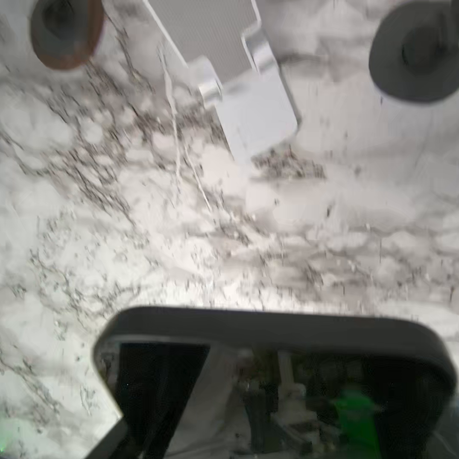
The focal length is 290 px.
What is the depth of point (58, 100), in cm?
32.2
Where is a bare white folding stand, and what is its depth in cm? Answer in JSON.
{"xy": [214, 34], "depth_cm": 20.3}
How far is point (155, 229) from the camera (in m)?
0.296
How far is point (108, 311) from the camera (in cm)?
30.7
